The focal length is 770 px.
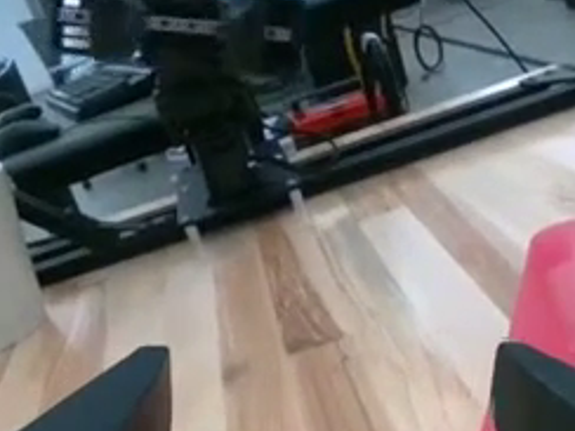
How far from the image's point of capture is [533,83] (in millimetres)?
819

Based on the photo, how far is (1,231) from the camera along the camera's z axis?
23.84 inches

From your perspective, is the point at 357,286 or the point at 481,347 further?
the point at 357,286

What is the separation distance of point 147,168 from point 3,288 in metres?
0.445

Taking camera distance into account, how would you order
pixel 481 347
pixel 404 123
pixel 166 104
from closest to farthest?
pixel 481 347, pixel 166 104, pixel 404 123

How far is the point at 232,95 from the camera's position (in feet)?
2.366

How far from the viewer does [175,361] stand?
1.702 ft

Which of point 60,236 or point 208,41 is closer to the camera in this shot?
point 208,41

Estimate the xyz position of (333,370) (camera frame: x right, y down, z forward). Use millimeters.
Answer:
(26, 92, 450)

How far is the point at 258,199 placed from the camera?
0.731 meters

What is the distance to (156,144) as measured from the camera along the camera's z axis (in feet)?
3.364

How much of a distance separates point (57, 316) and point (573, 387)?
61.7cm

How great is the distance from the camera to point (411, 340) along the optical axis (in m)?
0.457

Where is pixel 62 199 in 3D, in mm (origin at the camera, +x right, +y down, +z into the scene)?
(-296, -21, 987)

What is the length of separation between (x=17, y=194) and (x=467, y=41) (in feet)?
14.752

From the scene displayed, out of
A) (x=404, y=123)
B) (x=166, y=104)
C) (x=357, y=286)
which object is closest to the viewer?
(x=357, y=286)

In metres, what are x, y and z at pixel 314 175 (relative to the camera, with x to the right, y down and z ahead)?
(0.025, -0.039, 0.751)

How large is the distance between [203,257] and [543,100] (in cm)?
37.4

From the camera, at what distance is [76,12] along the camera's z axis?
1.778 ft

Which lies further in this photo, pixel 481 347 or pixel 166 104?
pixel 166 104

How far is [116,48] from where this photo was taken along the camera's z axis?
0.550 metres

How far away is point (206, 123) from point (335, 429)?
1.338 ft

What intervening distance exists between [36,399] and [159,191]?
17.50 inches
